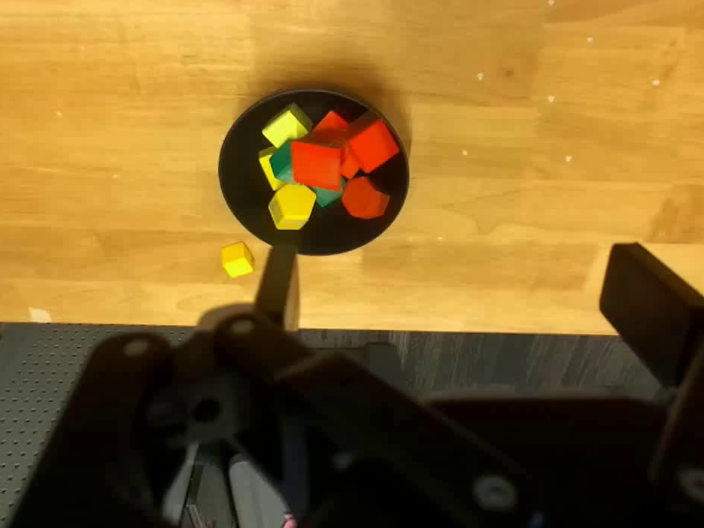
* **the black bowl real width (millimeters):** 176
